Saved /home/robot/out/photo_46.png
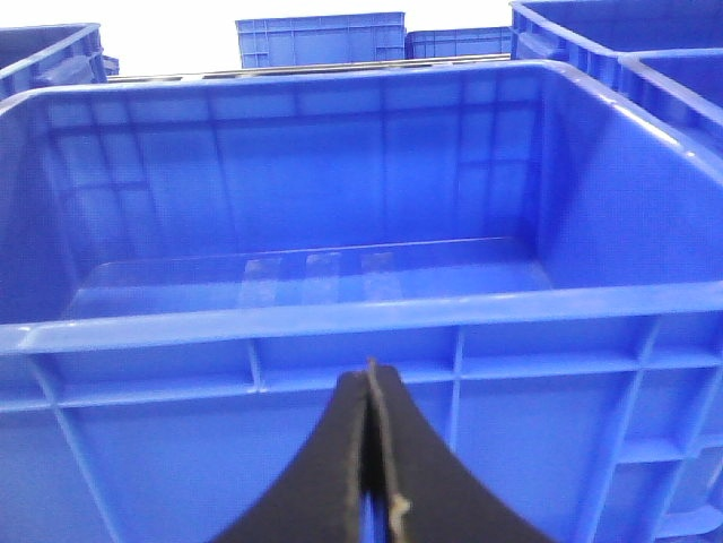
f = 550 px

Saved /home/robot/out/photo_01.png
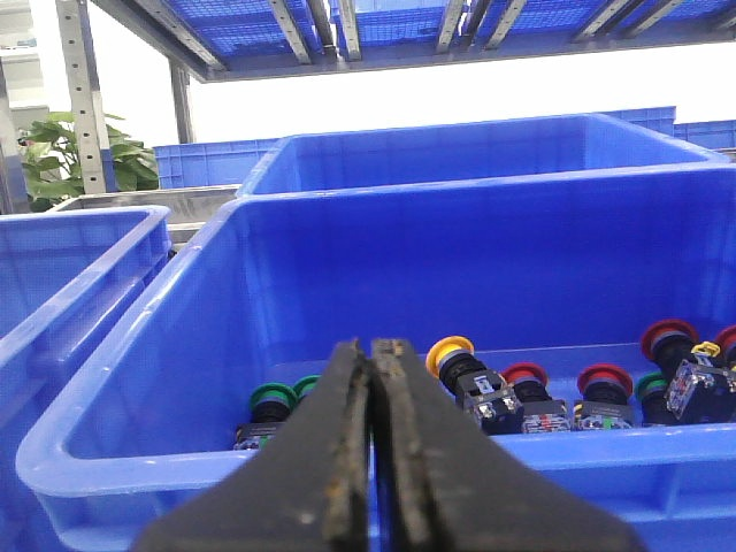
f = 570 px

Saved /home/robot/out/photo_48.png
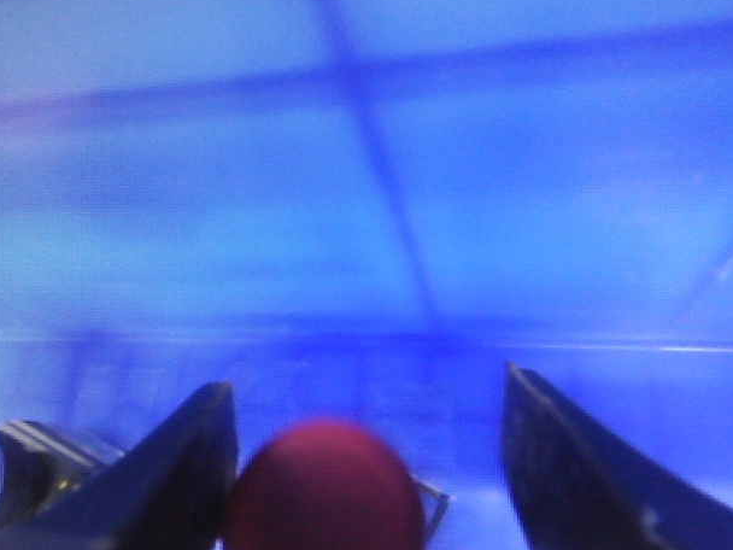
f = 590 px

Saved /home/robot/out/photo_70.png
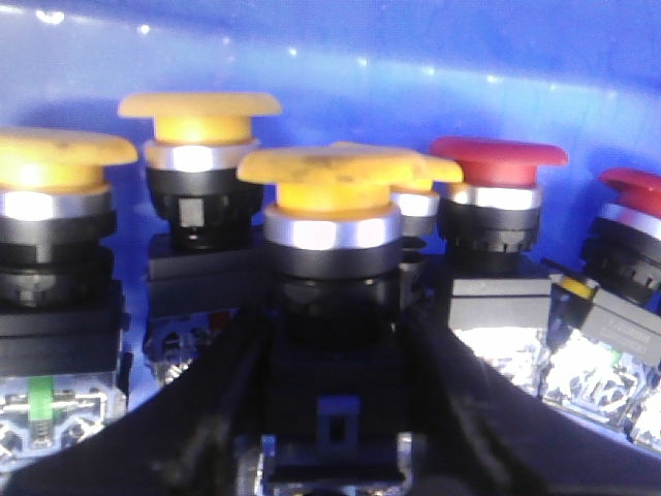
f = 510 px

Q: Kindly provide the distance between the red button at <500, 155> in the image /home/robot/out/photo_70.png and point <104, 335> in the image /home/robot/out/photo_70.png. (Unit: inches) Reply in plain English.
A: approx 4.2 inches
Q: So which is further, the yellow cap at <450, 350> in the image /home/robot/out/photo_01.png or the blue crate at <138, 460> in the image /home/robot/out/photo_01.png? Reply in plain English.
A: That would be the yellow cap.
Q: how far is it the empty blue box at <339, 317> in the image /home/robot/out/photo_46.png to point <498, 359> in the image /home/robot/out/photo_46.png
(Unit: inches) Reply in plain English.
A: Somewhere around 2.2 inches.
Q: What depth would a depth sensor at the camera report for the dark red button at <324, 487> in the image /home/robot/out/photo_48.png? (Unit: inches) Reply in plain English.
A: Close to 4.0 inches.
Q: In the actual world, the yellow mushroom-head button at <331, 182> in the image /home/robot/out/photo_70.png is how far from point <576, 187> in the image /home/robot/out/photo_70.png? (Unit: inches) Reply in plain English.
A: It's about 4.9 inches.
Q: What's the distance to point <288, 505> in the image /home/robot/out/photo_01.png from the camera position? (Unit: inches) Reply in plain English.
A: It's roughly 2.4 inches from the lens.
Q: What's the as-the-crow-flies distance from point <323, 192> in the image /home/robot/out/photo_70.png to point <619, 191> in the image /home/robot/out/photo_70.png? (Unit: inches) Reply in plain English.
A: approx 4.8 inches
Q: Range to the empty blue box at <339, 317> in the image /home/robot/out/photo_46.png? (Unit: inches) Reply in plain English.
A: It's 6.6 inches away.
